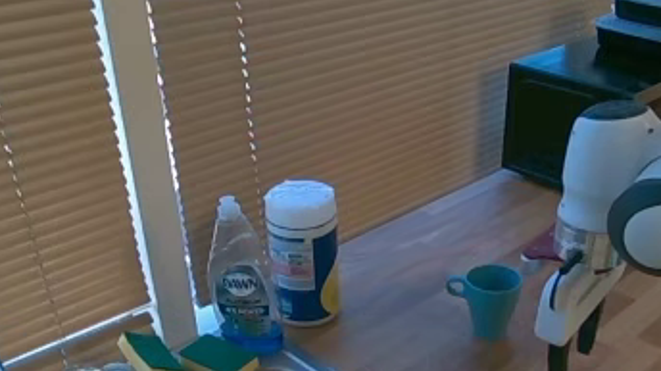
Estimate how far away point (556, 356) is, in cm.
94.0
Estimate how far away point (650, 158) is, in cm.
80.9
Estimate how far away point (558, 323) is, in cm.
86.3
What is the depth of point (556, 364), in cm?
94.8
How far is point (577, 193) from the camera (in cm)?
84.3
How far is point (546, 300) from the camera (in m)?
0.86
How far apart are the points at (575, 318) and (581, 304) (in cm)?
1.7
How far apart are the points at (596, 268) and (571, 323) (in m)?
0.07
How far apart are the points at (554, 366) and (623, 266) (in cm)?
16.0
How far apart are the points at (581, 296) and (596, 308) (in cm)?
11.0
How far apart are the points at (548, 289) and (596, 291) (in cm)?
9.8
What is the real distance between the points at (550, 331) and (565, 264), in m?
0.08
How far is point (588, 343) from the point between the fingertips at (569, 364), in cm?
4.3
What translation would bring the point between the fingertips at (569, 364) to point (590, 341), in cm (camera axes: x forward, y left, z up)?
1.4, -3.1, 2.9
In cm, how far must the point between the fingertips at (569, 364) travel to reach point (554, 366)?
5.9
